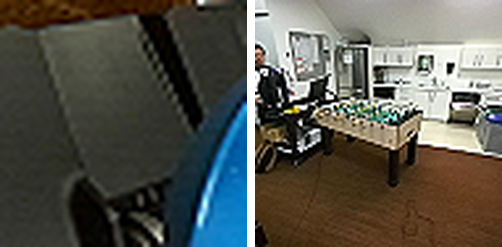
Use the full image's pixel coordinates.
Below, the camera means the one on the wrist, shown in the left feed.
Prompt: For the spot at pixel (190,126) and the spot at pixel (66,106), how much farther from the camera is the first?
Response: 3.3 inches.

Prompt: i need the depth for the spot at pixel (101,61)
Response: 23.3 inches.

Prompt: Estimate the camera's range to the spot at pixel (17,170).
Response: 19.0 inches.

